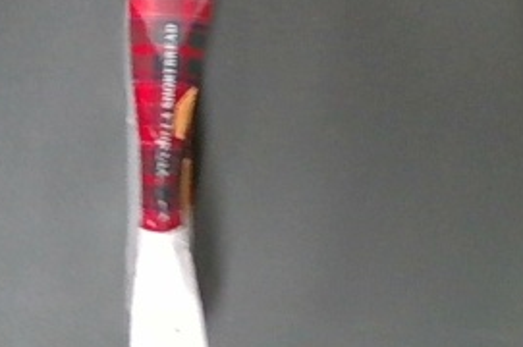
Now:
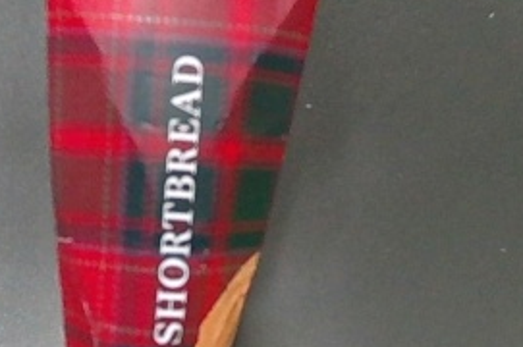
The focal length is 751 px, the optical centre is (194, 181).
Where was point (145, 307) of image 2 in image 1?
[159, 97]
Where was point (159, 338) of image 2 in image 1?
[163, 106]
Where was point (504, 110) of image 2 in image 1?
[324, 63]
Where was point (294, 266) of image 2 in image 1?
[227, 140]
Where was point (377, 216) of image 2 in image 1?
[266, 115]
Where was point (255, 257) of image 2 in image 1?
[194, 91]
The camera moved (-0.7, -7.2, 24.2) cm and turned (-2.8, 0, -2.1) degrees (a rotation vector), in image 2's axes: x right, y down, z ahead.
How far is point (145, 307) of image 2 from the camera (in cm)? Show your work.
Match in image 1: (159, 97)
Lens distortion: small
With the camera's turn undone = (159, 97) rotated by (2.8, 0, 2.1) degrees = (163, 58)
Parallax in y = 58 - 307 = -249 px
Pixels from centre = 58 - 181 = -123 px
Depth = (focal length * move down - pixels from centre * move ahead) / parallax = (751 * (-7.2) - (-123) * 24.2) / (-249) = (-5407.2 - (-2976.6)) / (-249) = -2430.6 / (-249) = 9.8 cm
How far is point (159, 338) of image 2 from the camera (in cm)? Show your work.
Match in image 1: (163, 106)
Lens distortion: small
With the camera's turn undone = (163, 106) rotated by (2.8, 0, 2.1) degrees = (166, 68)
Parallax in y = 68 - 338 = -270 px
Pixels from centre = 68 - 181 = -113 px
Depth = (focal length * move down - pixels from centre * move ahead) / parallax = (751 * (-7.2) - (-113) * 24.2) / (-270) = (-5407.2 - (-2734.6)) / (-270) = -2672.6 / (-270) = 9.9 cm
